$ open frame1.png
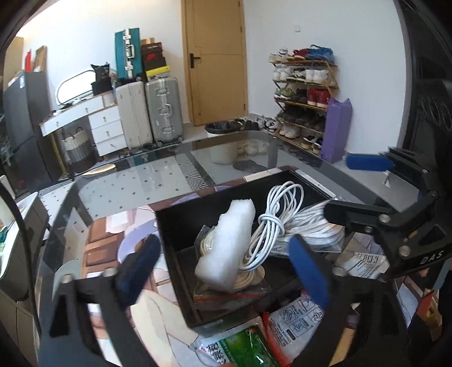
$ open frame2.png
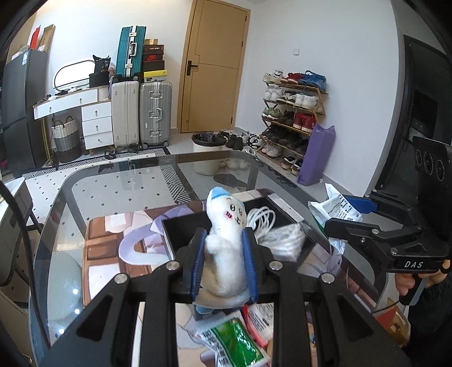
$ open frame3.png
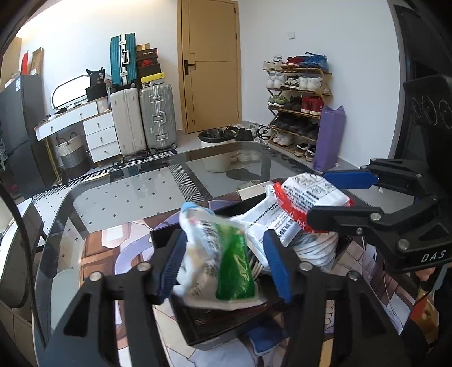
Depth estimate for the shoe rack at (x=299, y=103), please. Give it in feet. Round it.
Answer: 5
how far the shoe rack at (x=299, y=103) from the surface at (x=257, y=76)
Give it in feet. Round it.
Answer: 3
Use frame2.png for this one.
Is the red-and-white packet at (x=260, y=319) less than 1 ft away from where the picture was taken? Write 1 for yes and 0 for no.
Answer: 1
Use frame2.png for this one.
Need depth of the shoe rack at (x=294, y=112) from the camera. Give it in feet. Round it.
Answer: 5
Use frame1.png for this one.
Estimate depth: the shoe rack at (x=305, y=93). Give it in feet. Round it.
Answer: 4
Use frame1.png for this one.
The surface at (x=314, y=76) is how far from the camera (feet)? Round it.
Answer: 4
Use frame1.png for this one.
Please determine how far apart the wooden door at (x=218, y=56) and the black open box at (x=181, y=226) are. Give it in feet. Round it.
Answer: 8
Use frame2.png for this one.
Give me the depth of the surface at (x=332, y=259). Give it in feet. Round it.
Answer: 1
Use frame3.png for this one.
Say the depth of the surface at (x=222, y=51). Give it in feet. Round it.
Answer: 6
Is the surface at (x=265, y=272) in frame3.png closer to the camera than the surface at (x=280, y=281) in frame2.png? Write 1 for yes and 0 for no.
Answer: 0
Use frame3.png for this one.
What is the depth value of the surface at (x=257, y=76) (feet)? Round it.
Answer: 7
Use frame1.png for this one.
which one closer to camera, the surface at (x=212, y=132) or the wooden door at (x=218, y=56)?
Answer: surface at (x=212, y=132)
